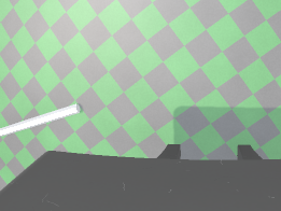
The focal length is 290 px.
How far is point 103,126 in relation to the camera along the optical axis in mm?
156

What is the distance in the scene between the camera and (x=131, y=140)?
0.506ft

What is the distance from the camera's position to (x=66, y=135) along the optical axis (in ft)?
0.54

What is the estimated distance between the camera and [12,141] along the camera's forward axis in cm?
17.6

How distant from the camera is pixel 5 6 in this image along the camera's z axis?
0.15m

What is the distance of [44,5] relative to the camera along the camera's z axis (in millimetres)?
146

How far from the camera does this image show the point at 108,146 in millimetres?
159
